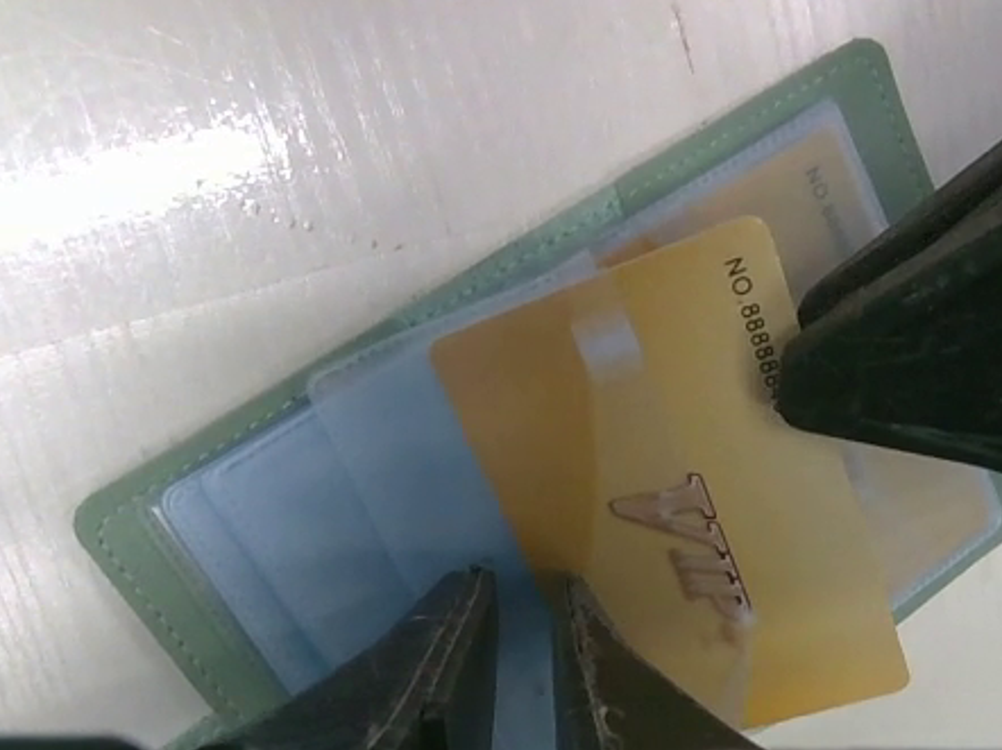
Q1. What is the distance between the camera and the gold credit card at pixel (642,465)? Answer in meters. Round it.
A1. Roughly 0.15 meters.

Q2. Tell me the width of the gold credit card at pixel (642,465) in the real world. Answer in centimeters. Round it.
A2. The gold credit card at pixel (642,465): about 6 centimeters.

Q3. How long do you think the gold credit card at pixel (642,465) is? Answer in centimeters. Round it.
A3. It comes to about 8 centimeters.

